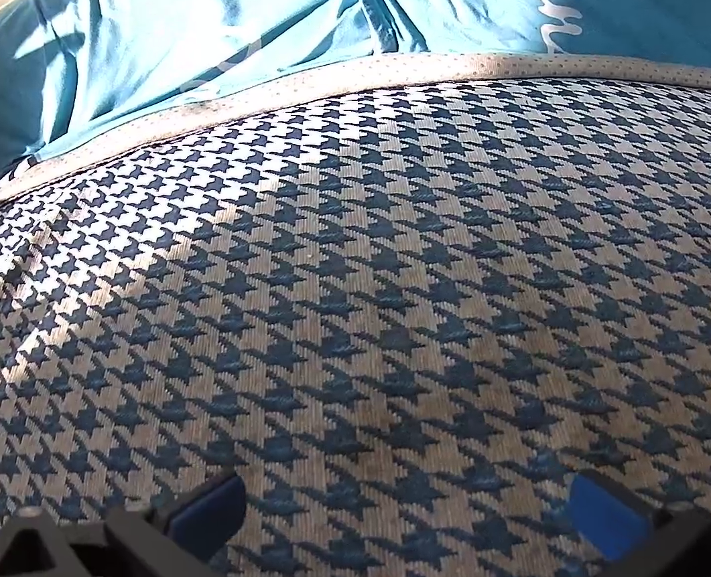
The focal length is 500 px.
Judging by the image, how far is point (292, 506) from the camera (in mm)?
167

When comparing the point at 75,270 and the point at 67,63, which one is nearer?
the point at 75,270

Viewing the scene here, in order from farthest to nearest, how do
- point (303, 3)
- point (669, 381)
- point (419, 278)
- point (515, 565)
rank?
point (303, 3) > point (419, 278) > point (669, 381) > point (515, 565)

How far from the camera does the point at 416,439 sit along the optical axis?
179 mm

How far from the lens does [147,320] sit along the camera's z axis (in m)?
0.240

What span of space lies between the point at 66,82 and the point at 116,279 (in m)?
0.241

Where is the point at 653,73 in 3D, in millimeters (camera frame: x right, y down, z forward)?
(245, -196, 346)

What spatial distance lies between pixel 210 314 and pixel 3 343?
149mm

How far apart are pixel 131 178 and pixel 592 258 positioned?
0.309 metres

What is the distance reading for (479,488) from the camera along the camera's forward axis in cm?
16.1

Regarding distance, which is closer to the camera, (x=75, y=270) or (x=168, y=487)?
(x=168, y=487)

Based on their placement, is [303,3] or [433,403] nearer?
[433,403]

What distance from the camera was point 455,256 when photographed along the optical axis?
0.772 feet

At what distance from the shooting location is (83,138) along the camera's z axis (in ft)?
1.244

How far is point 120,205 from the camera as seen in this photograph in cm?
31.5

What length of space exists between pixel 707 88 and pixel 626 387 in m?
0.353

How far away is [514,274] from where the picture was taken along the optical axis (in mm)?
224

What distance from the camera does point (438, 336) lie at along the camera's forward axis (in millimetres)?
208

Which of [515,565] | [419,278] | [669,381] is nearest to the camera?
[515,565]

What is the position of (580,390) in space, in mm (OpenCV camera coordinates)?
(89, 39, 180)

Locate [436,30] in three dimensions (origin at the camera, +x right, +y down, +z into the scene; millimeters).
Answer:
(60, -214, 367)

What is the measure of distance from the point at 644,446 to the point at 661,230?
0.129m

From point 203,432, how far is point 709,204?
29.8 centimetres
